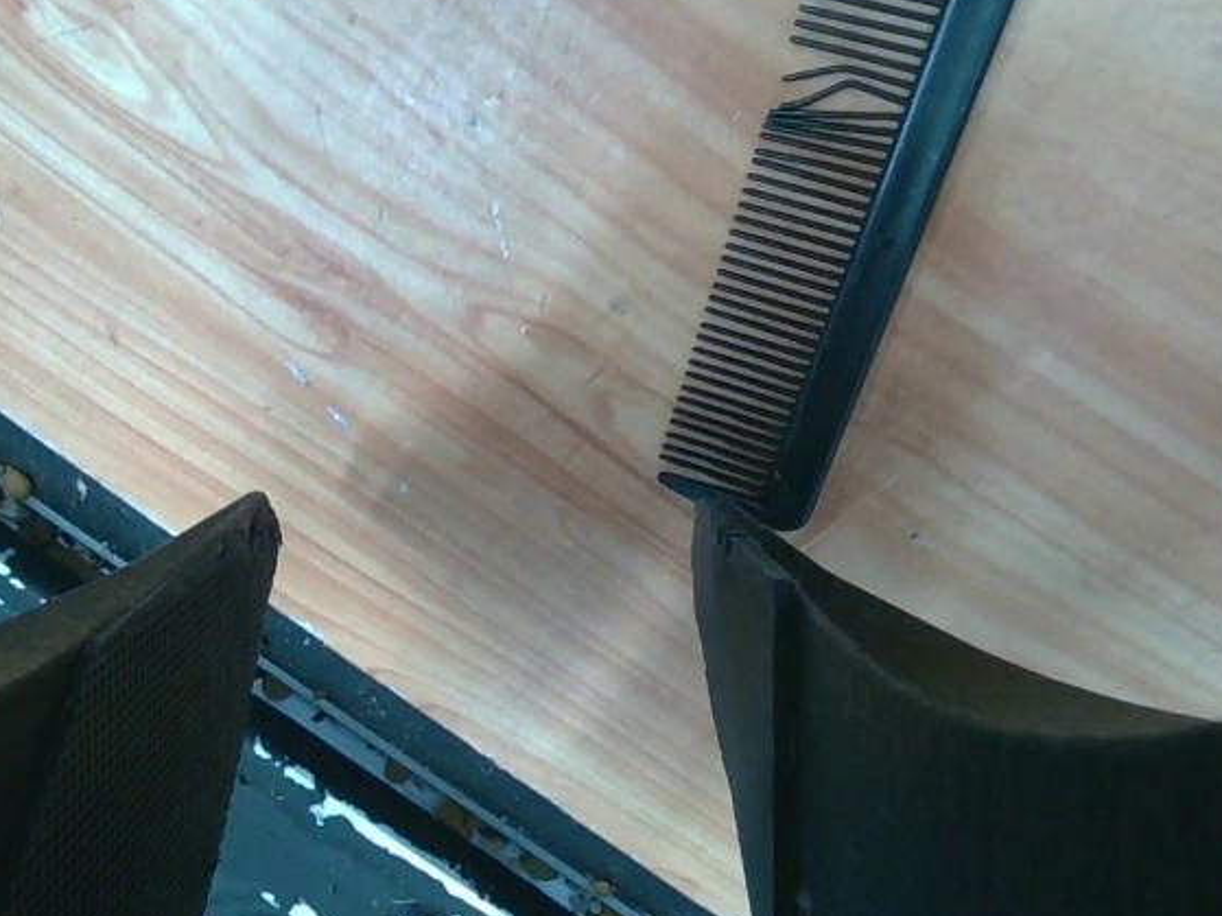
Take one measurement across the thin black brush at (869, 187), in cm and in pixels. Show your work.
True span ≈ 2.5 cm
Edges: (758, 147), (931, 209)
Span in pixels = √((931 - 758)² + (209 - 147)²) = 184 px
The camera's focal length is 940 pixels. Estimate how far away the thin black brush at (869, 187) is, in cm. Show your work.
Distance from the camera = focal length × true span / span in pixels = 940 × 2.5 / 184 = 12.8 cm
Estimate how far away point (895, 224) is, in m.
0.130
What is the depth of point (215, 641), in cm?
11.4
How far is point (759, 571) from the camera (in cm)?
10.8
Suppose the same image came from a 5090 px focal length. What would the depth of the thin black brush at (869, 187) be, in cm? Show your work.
Distance from the camera = focal length × true span / span in pixels = 5090 × 2.5 / 184 = 69.2 cm
